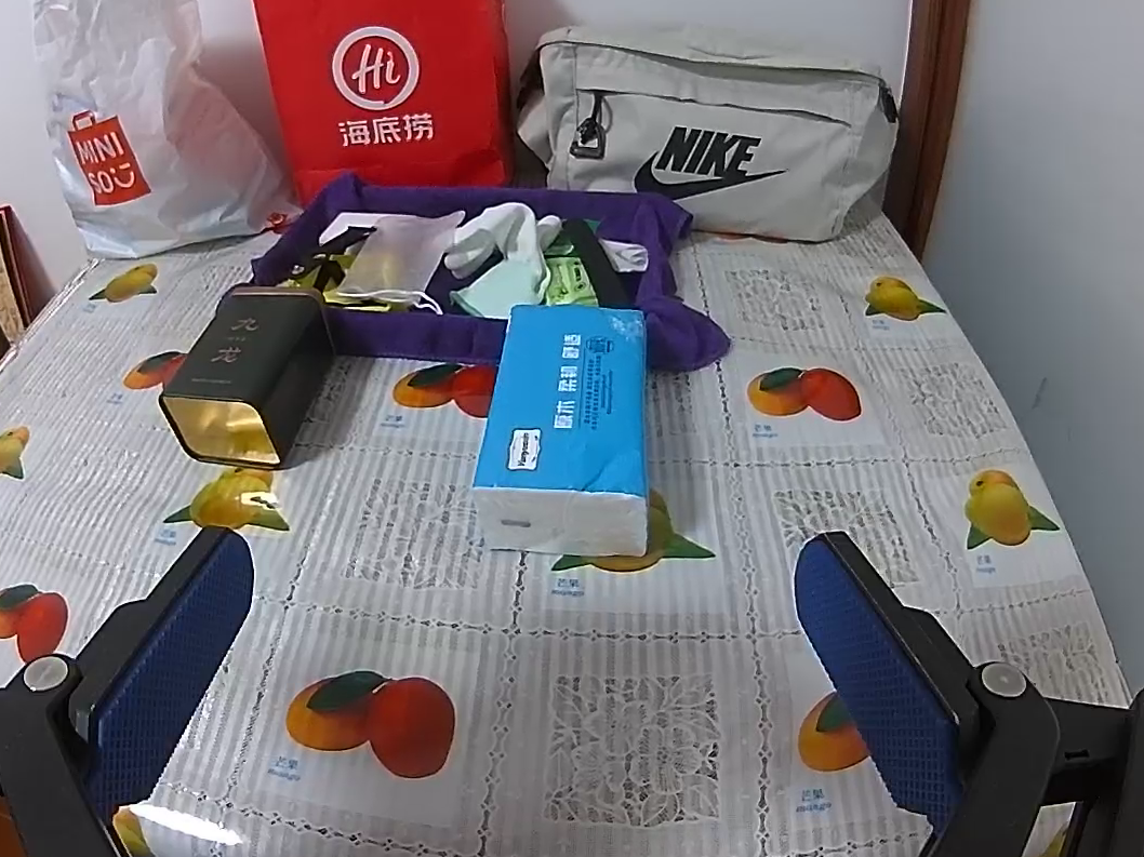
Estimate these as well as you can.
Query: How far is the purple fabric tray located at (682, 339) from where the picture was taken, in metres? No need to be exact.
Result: 0.46
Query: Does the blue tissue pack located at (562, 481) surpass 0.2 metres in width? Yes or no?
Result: no
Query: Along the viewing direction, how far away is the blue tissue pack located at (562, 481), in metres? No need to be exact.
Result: 0.32
